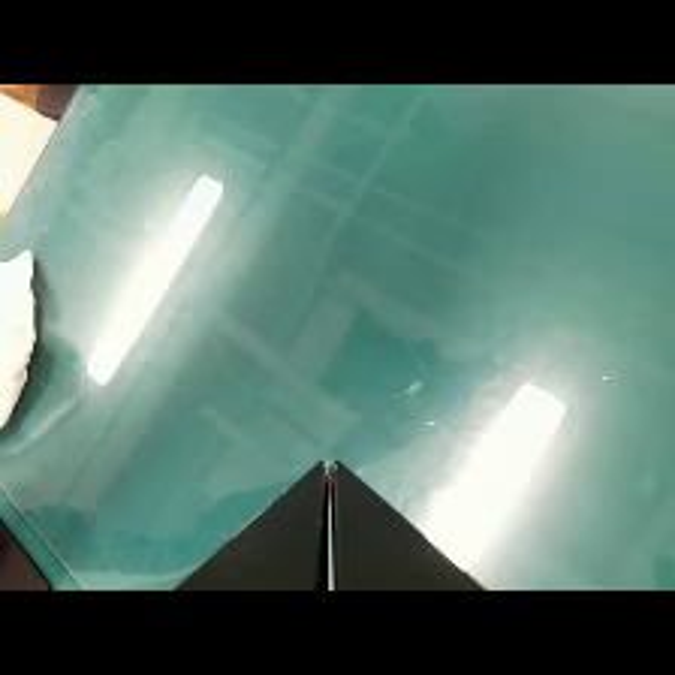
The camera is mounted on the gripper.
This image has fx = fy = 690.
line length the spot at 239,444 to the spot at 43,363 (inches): 11.1
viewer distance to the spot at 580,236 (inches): 18.1
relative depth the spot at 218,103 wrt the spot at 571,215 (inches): 8.5
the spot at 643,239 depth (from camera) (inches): 17.2
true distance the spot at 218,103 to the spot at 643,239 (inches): 16.6
